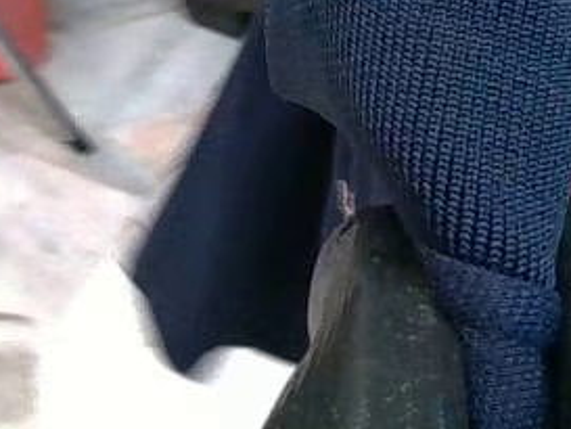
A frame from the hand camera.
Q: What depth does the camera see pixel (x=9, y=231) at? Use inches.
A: 45.1
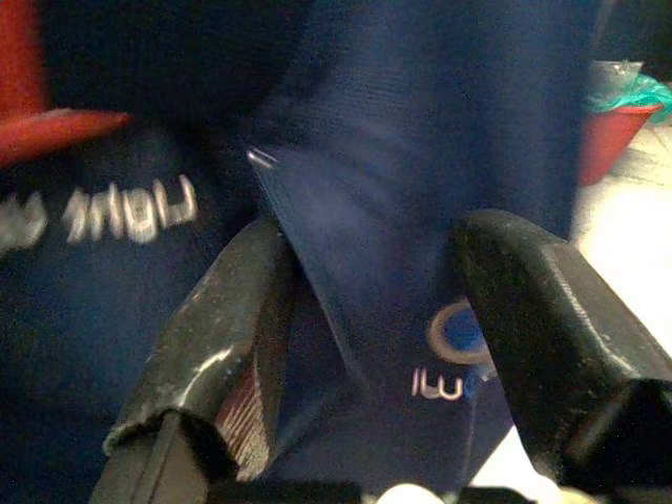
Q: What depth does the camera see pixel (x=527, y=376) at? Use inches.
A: 2.7
